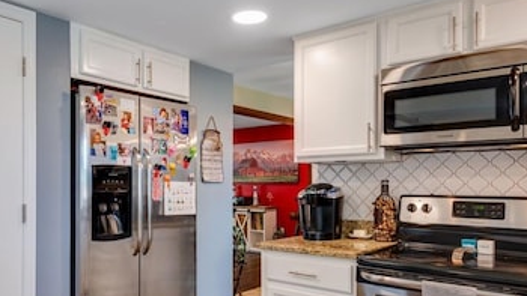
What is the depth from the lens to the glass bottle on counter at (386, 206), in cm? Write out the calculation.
Edges: (385, 179), (385, 241)
Real size across the view ~ 36.1 cm
Size in pixels = 241 - 179 = 62 px
Focal length ~ 460 px
Distance = focal length * real size / size in pixels = 460 * 36.1 / 62 = 267.8 cm
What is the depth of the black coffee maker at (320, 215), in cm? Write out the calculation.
Edges: (320, 182), (320, 240)
Real size across the view ~ 34.3 cm
Size in pixels = 240 - 182 = 58 px
Distance = focal length * real size / size in pixels = 460 * 34.3 / 58 = 272.0 cm
